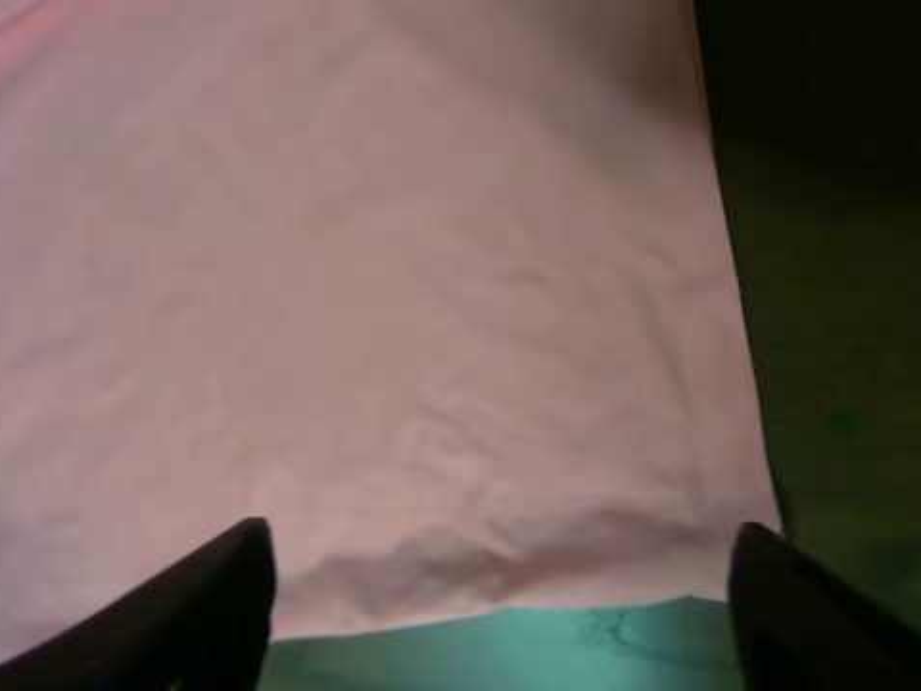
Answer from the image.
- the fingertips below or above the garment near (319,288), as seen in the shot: below
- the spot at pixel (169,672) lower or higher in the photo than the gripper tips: lower
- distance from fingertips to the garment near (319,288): 0.169m
